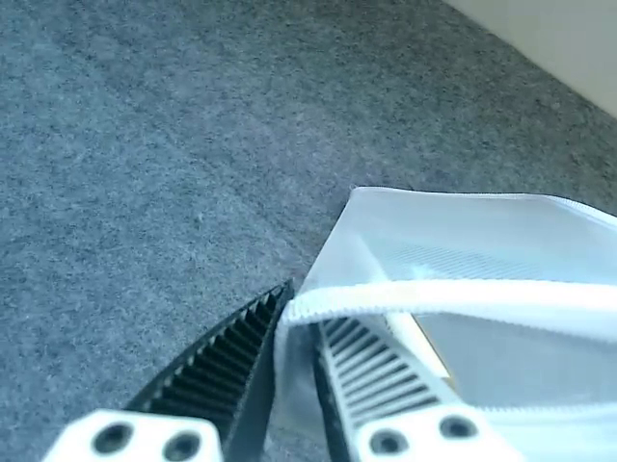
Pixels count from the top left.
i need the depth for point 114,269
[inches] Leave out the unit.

10.1

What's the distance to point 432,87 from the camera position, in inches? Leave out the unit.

15.4

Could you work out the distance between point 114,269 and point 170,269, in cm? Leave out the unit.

3.1

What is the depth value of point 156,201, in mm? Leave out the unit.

282

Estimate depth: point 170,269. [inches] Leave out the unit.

10.4

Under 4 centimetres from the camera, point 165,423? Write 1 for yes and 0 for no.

0

